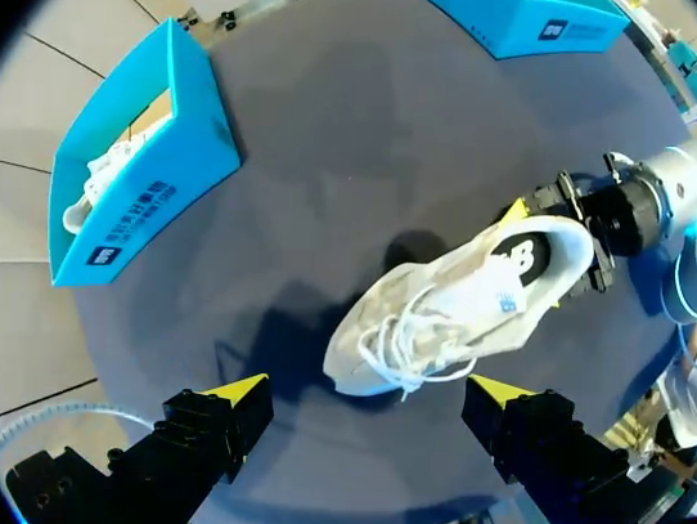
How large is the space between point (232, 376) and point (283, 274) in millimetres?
164

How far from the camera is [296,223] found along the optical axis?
31.8 cm

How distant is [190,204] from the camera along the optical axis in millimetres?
341

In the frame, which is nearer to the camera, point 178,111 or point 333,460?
point 178,111

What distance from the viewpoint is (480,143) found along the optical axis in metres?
0.29

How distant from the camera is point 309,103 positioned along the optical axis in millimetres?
323

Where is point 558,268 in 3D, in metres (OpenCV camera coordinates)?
(0.199, 0.003, 0.202)

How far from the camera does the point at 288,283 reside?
31.7 centimetres

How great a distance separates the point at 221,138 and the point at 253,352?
0.27m

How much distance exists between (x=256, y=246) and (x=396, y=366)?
0.717ft

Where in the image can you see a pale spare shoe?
(98, 178)

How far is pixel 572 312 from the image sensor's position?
0.26m

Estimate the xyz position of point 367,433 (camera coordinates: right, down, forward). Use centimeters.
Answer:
(2.0, 21.8, 29.8)

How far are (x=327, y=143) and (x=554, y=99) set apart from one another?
0.36m

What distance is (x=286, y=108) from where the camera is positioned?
327 mm

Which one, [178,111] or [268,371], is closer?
[178,111]

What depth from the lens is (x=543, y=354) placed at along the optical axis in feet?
0.88

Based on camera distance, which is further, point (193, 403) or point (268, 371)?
point (268, 371)
